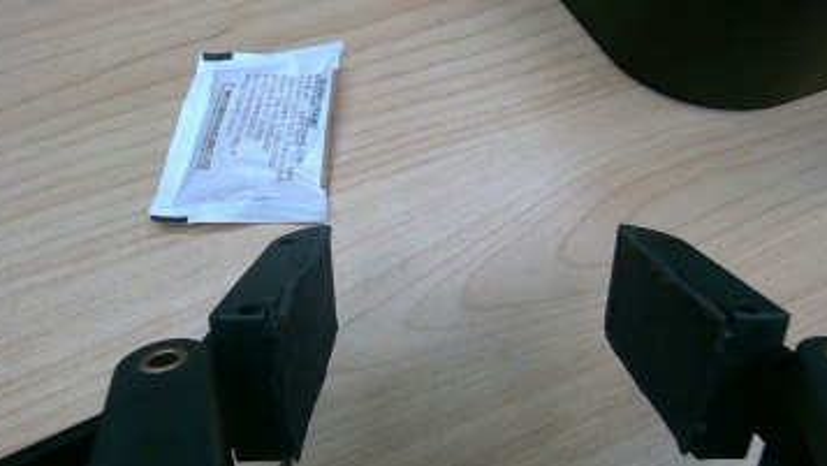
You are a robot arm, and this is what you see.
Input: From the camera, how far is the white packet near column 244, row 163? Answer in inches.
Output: 5.6
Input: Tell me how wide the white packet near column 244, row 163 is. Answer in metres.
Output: 0.046
